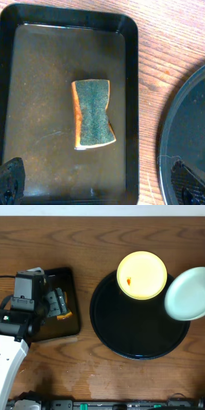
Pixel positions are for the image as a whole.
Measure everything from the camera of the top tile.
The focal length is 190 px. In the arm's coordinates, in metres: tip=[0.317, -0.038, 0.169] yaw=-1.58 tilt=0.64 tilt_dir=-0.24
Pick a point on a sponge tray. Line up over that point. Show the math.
Sponge tray: at (8, 85)
Going straight down, the gripper lands at: (78, 146)
Gap right in the picture ≈ -0.100 m
Gap up in the picture ≈ 0.083 m
Picture right, in the arm's axes = (cos(yaw), sin(yaw)) = (cos(-1.58), sin(-1.58)) = (-0.009, -1.000)
Picture up, in the arm's axes = (-sin(yaw), cos(yaw)) = (1.000, -0.009)
Move = gap right × picture right + gap up × picture up = -0.100 × (-0.009, -1.000) + 0.083 × (1.000, -0.009) = (0.084, 0.099) m
New position = tip + move = (0.317, -0.038) + (0.084, 0.099) = (0.401, 0.061) m
Distance to move = √(0.084² + 0.099²) = 0.130 m
Lined up to begin with (within 0.02 m)? 0.130 ≥ 0.02, so no
